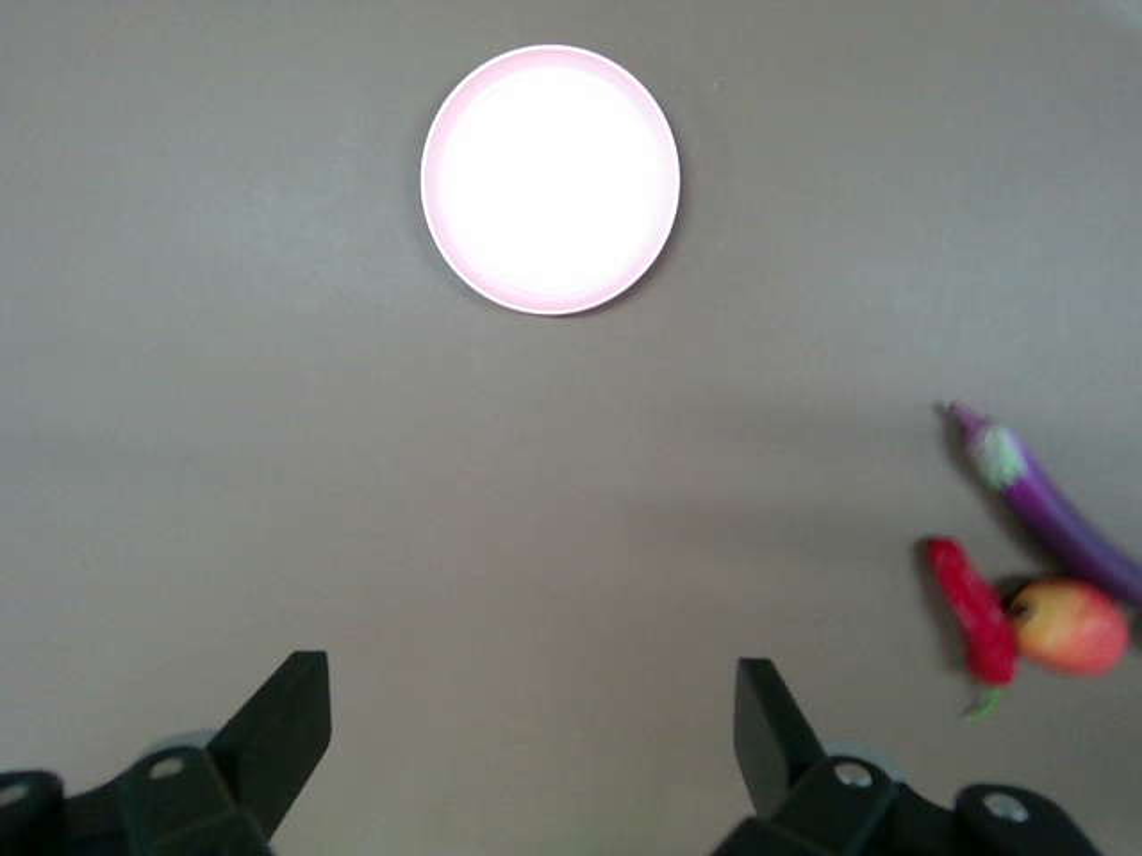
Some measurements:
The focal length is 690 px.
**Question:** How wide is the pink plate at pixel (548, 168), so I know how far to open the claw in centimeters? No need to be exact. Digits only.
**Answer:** 20

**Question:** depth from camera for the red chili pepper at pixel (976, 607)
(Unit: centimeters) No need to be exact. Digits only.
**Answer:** 57

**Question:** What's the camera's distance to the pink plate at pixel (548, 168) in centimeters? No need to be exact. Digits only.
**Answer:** 54

